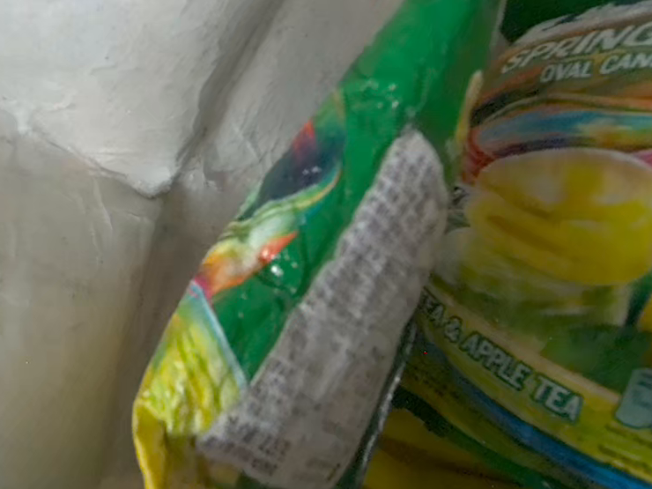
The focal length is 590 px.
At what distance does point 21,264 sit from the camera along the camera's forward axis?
131 millimetres

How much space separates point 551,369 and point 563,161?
47 mm

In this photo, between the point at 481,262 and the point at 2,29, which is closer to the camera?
the point at 2,29

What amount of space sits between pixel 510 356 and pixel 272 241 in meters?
0.092

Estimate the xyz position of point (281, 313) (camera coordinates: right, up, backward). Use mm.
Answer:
(-7, -10, -91)

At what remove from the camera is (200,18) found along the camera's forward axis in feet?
0.422

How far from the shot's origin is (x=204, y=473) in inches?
3.47

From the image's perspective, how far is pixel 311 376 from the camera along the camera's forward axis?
9.6 cm

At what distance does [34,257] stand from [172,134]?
1.86 inches

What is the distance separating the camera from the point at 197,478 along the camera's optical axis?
88 millimetres

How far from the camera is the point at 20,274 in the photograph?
0.428 ft

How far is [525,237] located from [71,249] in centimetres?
11.5

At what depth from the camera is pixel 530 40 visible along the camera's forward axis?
195 mm

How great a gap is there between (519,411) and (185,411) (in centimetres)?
10.1

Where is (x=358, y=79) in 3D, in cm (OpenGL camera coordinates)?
(0.4, 2.5, -9.8)

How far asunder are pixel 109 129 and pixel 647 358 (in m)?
0.128

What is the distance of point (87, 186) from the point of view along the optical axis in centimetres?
14.9

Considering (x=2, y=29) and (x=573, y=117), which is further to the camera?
(x=573, y=117)

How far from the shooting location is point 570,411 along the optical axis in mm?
152

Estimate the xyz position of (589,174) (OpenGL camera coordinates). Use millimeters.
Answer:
(58, 16, -158)
